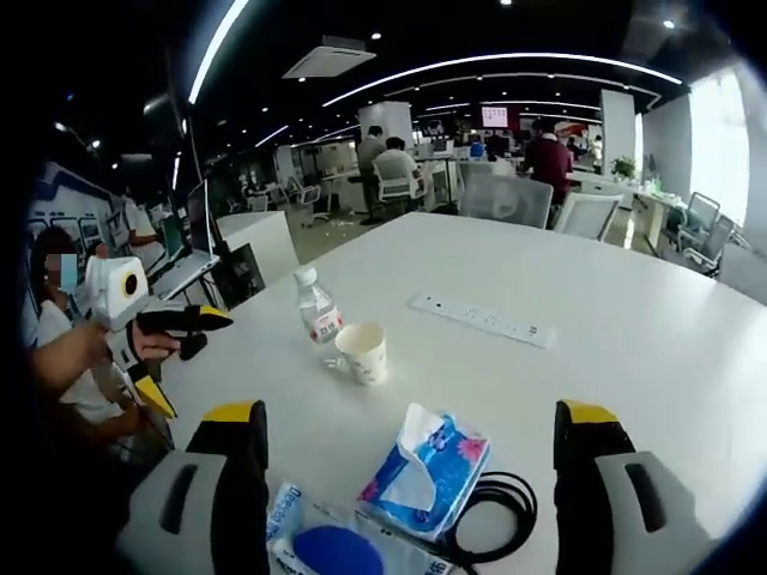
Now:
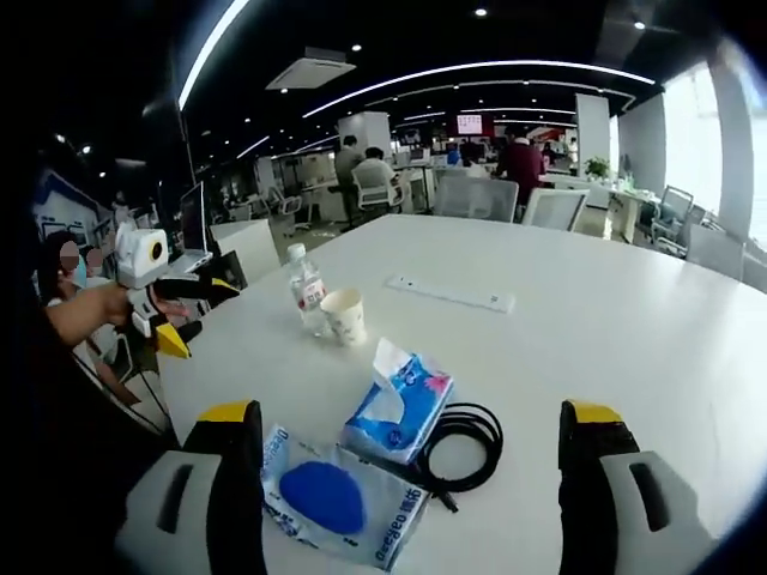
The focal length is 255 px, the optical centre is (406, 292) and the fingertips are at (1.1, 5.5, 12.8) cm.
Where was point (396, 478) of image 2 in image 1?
[420, 550]
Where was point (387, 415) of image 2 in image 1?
[416, 500]
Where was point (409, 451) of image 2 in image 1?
[437, 530]
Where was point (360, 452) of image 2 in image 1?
[381, 522]
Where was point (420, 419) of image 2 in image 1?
[450, 494]
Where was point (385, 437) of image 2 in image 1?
[410, 514]
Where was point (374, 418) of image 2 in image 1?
[400, 502]
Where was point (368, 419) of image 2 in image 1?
[393, 502]
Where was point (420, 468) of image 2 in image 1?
[447, 543]
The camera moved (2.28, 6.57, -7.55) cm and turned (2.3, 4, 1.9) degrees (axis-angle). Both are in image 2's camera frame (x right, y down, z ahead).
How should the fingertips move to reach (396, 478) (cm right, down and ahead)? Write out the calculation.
In image 1: (420, 550)
Lens distortion: too large to triangulate
Depth by eye ≈ 21.8 cm
Right of the camera ≈ -1.1 cm
Down from the camera ≈ 19.9 cm
Offset = (right, down, depth) − fingertips = (-1.1, 19.9, 21.8) − (1.1, 5.5, 12.8) = (-2.2, 14.4, 9.0) cm
Would the fingertips close on that exact spot? no
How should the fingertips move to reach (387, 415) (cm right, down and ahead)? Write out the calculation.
In image 1: (416, 500)
Lens distortion: too large to triangulate
Depth by eye ≈ 23.8 cm
Right of the camera ≈ -1.9 cm
Down from the camera ≈ 12.6 cm
Offset = (right, down, depth) − fingertips = (-1.9, 12.6, 23.8) − (1.1, 5.5, 12.8) = (-3.0, 7.1, 11.0) cm
Would the fingertips close on that exact spot? no
